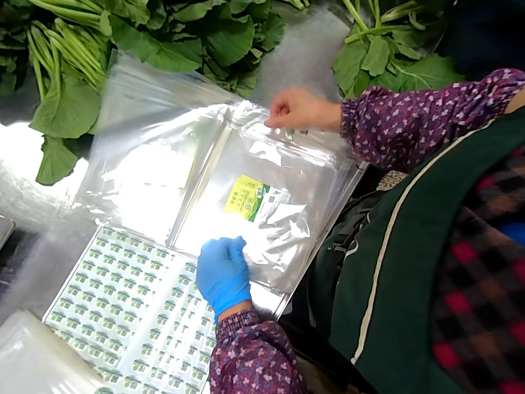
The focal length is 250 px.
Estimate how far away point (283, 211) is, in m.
0.45
